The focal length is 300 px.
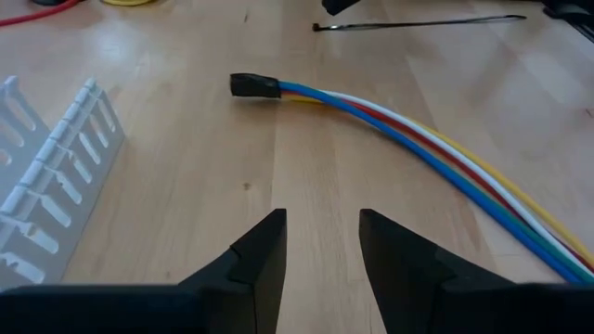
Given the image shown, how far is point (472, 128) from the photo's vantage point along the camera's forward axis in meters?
0.242

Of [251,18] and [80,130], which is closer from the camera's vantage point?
[80,130]

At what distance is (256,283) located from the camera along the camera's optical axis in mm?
59

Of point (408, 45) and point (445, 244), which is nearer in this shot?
point (445, 244)

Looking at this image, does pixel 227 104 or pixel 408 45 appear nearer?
pixel 227 104

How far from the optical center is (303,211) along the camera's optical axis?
18.3 cm

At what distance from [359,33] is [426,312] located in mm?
327

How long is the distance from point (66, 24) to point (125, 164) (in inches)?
8.75

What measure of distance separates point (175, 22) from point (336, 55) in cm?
17.8

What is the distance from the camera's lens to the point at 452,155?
211 mm

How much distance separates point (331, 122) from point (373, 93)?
0.057 meters

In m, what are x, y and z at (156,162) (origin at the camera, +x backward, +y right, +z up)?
(-0.200, -0.095, 0.004)

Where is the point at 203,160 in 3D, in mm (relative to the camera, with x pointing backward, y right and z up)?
(-203, -64, 6)

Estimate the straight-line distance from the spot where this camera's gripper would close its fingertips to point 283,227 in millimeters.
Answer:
25

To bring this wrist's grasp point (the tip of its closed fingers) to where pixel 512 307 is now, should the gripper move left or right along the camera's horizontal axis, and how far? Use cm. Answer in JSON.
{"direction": "right", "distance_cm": 1.9}

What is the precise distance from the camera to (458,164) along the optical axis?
0.210 metres

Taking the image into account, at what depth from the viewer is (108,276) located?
0.493ft

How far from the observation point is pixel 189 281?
5.8 cm

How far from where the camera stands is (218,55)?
28.8 cm

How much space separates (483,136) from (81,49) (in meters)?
0.364

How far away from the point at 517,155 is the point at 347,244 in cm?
15.7

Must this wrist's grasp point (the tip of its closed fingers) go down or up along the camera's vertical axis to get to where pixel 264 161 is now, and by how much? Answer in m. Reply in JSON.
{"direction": "up", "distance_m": 0.024}

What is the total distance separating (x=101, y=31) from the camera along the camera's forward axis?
0.303 metres

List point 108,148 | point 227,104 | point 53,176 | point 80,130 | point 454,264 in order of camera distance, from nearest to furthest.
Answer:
point 454,264 → point 53,176 → point 80,130 → point 108,148 → point 227,104

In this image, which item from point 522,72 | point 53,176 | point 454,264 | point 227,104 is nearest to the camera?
point 454,264

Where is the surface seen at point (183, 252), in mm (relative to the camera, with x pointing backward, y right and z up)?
(-161, -62, -45)

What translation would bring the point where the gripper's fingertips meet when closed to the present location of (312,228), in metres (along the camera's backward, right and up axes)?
(-0.066, -0.002, -0.015)
